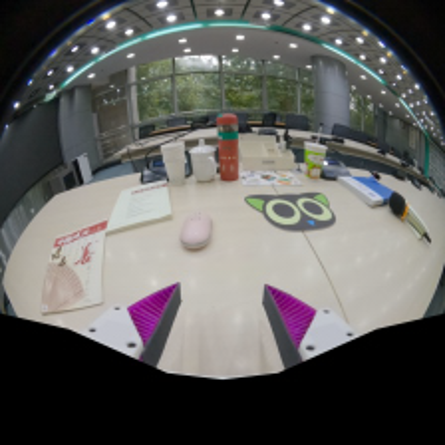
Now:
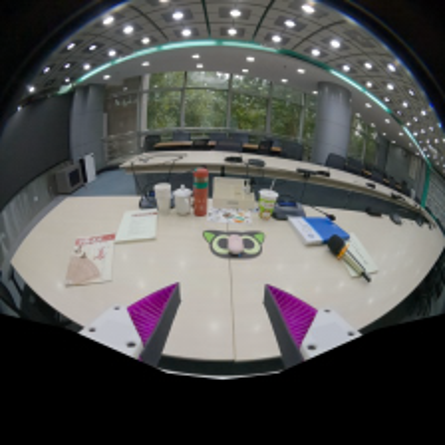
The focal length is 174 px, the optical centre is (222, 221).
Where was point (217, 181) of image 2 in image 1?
[241, 139]
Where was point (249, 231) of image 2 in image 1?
[306, 193]
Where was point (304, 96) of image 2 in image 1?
[298, 71]
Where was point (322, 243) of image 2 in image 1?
[383, 203]
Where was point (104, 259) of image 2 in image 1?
[90, 262]
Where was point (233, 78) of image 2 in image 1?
[222, 62]
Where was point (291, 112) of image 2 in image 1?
[284, 90]
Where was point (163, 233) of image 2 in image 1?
[183, 207]
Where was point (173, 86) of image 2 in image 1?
[162, 75]
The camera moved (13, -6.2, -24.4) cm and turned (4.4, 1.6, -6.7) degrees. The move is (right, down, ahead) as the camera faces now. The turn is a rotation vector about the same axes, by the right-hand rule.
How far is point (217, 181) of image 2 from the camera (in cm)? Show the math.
In image 1: (241, 139)
Lens distortion: too large to triangulate
Depth by eye ≈ 95.6 cm
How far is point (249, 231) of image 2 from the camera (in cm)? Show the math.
In image 1: (306, 193)
Lens distortion: too large to triangulate
Depth by eye ≈ 74.2 cm
